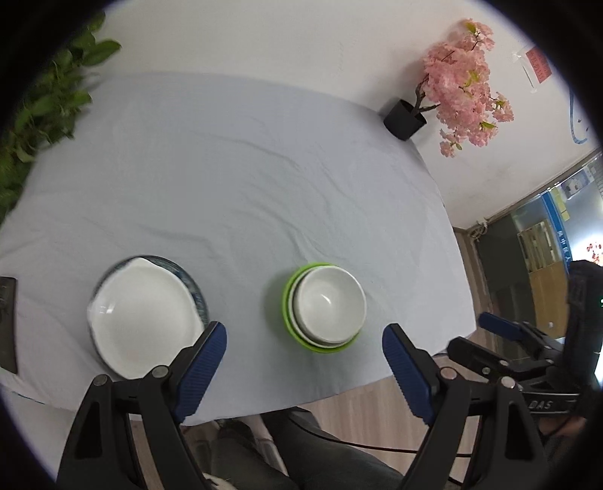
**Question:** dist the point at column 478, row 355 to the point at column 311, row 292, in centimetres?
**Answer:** I get 25.1 cm.

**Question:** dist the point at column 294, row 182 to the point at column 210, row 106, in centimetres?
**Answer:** I get 27.9 cm.

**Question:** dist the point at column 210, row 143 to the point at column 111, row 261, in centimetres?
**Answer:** I get 27.3 cm.

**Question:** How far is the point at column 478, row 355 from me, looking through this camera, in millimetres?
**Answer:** It's 146 mm away.

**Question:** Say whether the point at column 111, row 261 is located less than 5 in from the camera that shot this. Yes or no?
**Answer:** no

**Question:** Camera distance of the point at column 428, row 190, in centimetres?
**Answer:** 61.2 cm, roughly.

